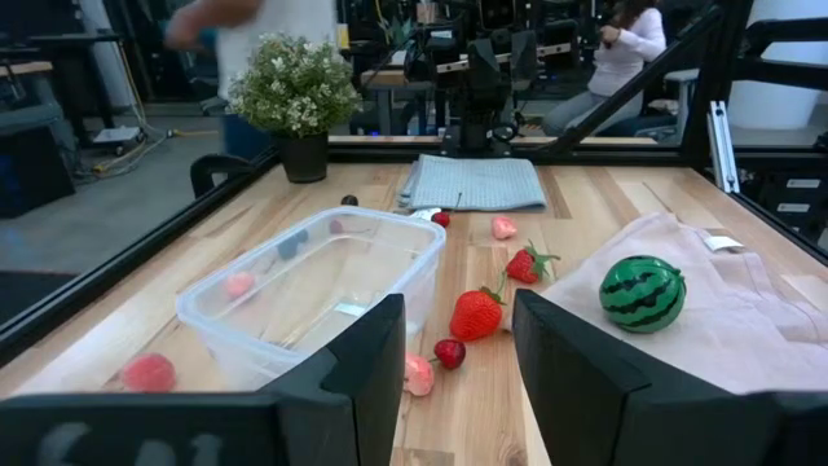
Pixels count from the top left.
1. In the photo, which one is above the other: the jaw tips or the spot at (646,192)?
In the photo, the spot at (646,192) is above the jaw tips.
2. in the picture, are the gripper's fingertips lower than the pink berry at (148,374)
No.
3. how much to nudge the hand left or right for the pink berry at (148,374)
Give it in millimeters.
It's 198 millimeters left.
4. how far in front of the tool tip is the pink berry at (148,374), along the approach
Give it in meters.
0.140 meters in the pointing direction.
